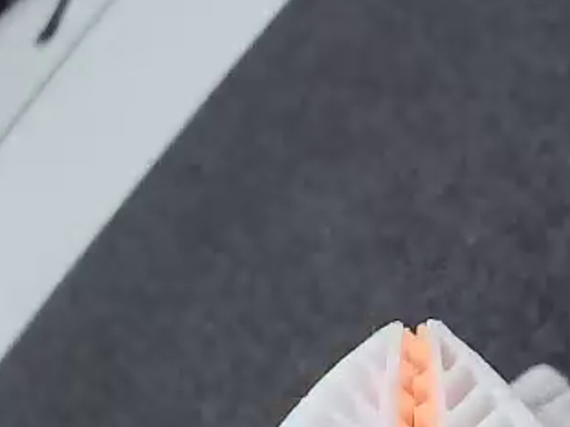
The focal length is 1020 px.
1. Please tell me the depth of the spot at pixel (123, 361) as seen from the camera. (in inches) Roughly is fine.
The depth is 15 in.
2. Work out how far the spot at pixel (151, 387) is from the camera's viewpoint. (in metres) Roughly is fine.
Close to 0.36 m.
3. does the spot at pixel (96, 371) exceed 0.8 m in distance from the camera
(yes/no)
no
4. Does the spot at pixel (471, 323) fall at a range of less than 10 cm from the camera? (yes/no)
no
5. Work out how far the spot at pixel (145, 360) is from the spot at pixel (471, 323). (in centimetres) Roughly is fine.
They're about 14 cm apart.
